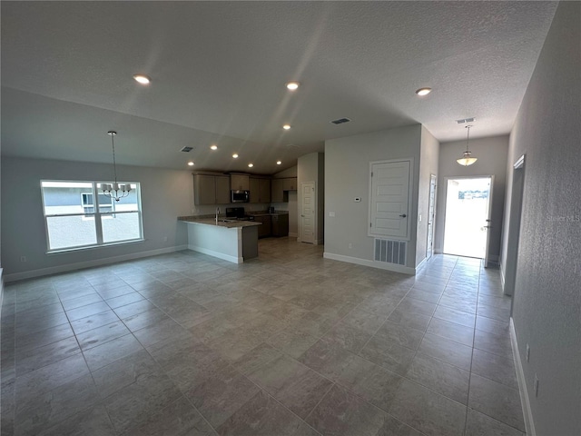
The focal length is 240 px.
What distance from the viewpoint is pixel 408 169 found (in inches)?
183

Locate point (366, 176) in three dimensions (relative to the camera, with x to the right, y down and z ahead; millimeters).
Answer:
(1676, -913, 5238)

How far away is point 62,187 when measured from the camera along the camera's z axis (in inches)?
210

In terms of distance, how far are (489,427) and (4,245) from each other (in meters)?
7.61

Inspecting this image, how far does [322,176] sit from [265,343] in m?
6.05

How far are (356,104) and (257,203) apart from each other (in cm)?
679

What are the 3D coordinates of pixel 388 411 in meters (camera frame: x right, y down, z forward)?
(0.73, 1.44, 1.77)

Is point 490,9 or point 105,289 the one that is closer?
point 490,9

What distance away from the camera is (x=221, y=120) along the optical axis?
4.16m

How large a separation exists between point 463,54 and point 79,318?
5439 millimetres

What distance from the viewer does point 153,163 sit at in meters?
6.35

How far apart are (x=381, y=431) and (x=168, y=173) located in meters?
7.32

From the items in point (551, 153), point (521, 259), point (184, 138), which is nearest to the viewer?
point (551, 153)

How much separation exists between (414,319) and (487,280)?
2.53 meters

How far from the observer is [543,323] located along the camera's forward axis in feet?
5.05

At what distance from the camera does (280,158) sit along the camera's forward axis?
7.95m

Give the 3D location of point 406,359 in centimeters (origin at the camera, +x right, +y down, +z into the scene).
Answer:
(114, 139, 234)

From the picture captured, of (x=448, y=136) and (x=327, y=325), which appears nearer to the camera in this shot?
(x=327, y=325)

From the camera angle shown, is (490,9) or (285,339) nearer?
(490,9)

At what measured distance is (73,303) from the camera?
145 inches

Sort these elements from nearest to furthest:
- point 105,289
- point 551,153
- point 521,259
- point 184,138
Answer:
point 551,153 → point 521,259 → point 105,289 → point 184,138

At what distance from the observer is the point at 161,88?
295cm

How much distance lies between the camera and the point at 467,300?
363 cm
